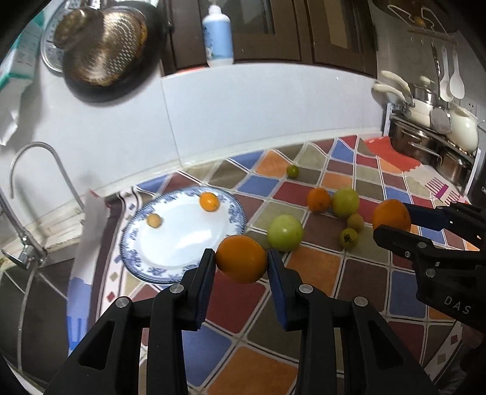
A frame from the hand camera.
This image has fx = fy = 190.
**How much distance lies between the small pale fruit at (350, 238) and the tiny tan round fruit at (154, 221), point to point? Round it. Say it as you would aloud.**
thirty-one centimetres

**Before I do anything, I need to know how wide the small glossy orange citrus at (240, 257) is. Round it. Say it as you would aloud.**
three centimetres

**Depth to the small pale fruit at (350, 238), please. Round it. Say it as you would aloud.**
twenty-two centimetres

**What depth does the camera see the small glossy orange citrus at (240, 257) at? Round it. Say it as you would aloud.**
eleven centimetres

